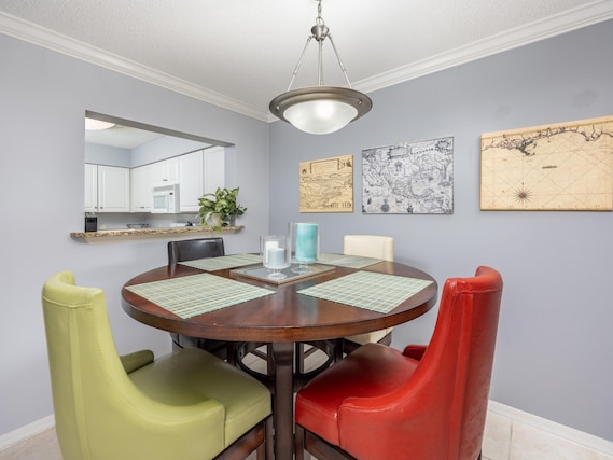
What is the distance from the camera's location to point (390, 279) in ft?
4.47

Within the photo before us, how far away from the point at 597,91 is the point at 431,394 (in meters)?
1.94

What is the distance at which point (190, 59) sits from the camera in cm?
209

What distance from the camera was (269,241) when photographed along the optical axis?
1418mm

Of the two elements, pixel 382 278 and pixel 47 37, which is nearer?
pixel 382 278

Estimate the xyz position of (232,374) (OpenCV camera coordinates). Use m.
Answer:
(-0.29, 0.56, 1.10)

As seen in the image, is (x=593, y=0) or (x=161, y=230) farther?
(x=161, y=230)

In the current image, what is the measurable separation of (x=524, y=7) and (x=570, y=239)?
1.32 m

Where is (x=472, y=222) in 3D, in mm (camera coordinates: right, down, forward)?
(1148, -52, 2012)

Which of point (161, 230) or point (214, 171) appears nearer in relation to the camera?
point (161, 230)

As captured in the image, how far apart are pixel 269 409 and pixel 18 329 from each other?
1.72 metres

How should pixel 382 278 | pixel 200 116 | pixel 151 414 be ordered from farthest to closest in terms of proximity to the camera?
pixel 200 116 > pixel 382 278 > pixel 151 414

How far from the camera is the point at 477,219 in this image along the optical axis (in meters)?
1.99

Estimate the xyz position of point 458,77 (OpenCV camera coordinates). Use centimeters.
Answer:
(107, -108, 205)

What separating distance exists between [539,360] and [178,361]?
6.81 ft

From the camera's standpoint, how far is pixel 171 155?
153 inches

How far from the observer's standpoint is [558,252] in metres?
1.73

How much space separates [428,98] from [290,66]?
1.08 meters

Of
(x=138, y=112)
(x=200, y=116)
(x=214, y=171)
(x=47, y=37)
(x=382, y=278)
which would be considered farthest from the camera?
(x=214, y=171)

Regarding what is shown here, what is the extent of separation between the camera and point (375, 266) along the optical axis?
166cm

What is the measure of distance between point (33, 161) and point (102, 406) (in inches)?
70.3

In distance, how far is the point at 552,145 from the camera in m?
1.72

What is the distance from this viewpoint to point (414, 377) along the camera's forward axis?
780mm
